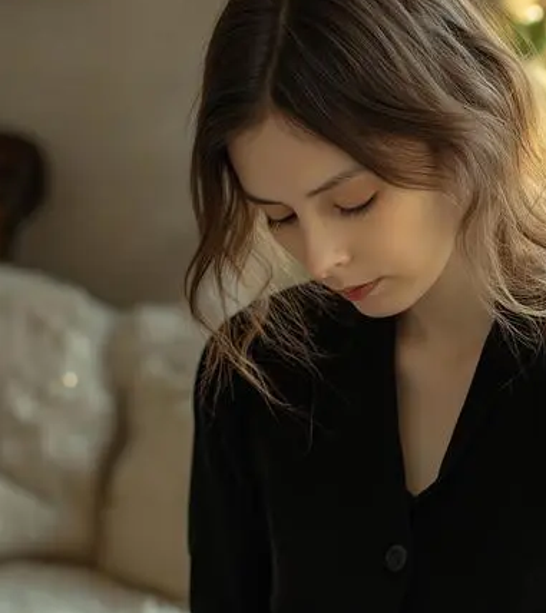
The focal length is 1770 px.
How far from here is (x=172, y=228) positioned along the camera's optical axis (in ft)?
10.8

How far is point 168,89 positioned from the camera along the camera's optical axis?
327 centimetres

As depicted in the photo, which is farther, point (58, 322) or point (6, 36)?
point (6, 36)

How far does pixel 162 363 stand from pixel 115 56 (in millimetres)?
787

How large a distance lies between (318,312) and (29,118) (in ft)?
6.29

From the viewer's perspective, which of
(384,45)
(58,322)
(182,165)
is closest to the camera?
(384,45)

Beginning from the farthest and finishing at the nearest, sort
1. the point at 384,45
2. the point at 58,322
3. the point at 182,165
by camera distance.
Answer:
the point at 182,165 → the point at 58,322 → the point at 384,45

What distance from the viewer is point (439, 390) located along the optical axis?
1436 mm

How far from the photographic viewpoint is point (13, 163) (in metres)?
3.19

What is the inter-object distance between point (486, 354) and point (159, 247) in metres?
1.98

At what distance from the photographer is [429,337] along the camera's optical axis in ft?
4.80

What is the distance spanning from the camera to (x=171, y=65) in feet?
10.7

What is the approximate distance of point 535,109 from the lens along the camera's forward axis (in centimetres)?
139

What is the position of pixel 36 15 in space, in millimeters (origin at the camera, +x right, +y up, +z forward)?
(-439, 541, 3309)

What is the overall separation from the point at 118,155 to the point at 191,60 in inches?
8.9

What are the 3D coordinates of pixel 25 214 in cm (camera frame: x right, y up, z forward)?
(-45, 17, 324)

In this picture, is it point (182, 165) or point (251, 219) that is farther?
point (182, 165)

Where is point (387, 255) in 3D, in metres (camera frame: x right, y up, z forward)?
(0.08, 0.04, 1.30)

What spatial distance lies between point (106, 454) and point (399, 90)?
1.57m

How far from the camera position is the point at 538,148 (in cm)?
139

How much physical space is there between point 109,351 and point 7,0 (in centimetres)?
86

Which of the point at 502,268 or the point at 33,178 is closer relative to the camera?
the point at 502,268

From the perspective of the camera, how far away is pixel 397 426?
55.9 inches
